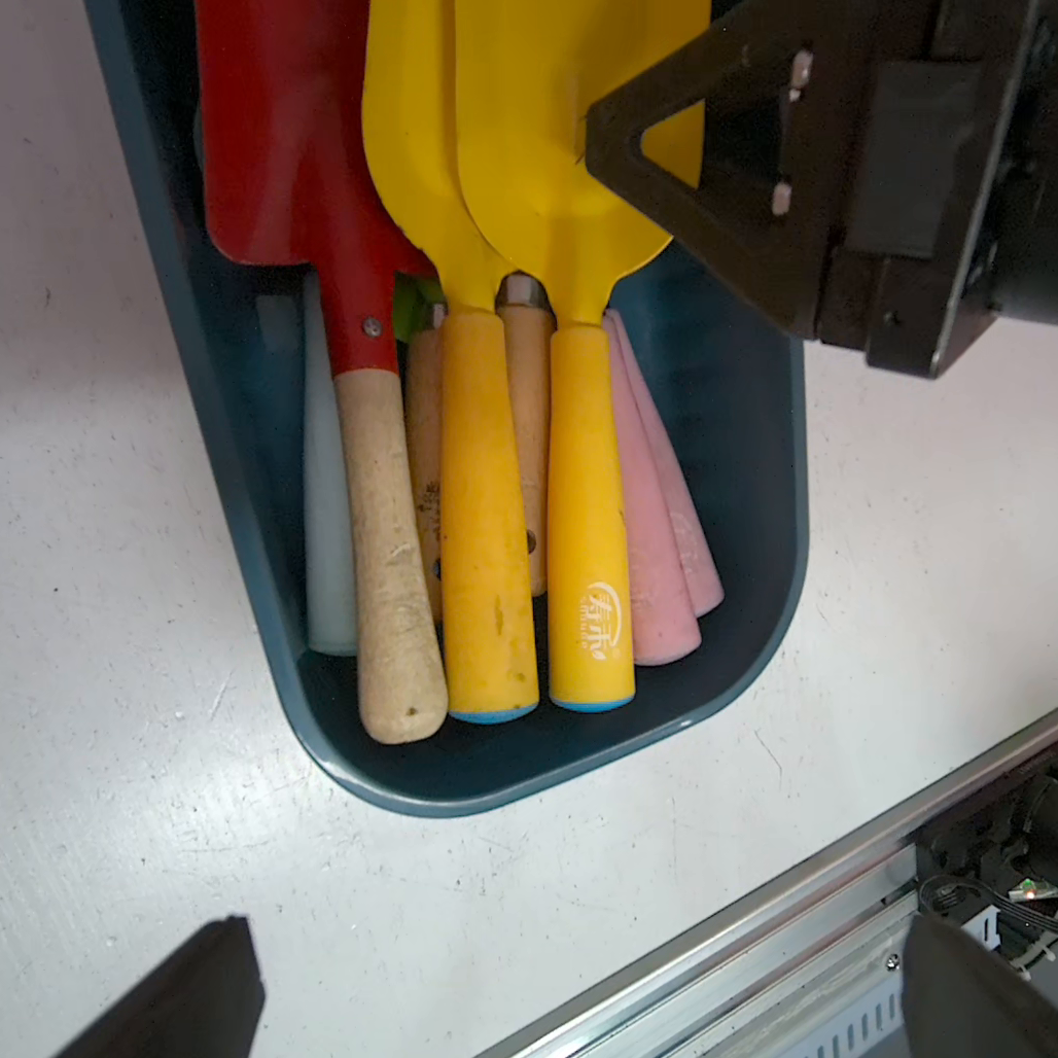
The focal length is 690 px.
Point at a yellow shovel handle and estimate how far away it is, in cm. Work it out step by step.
Location: (587, 522)
Endpoints: (585, 322), (592, 711)
Span in pixels = √((592 − 585)² + (711 − 322)²) = 389 px
Physical span ≈ 10.2 cm
Distance from the camera = focal length × physical span / span in pixels = 690 × 10.2 / 389 = 18.1 cm
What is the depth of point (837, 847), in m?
0.364
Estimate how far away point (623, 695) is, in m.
0.193
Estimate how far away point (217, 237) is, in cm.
16.9
